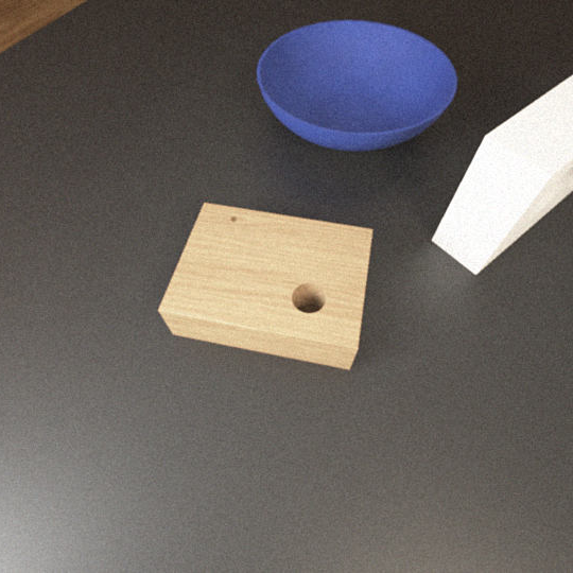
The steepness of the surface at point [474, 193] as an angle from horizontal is 90 deg.
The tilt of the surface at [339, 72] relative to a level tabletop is 34 deg.
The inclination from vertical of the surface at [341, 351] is 0 deg.
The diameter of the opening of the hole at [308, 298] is 2.4cm.
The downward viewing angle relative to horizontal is 59 deg.
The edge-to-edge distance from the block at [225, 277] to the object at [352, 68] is 8.9cm.
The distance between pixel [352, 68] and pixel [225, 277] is 32.5cm.
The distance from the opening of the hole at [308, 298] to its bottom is 3.2cm.
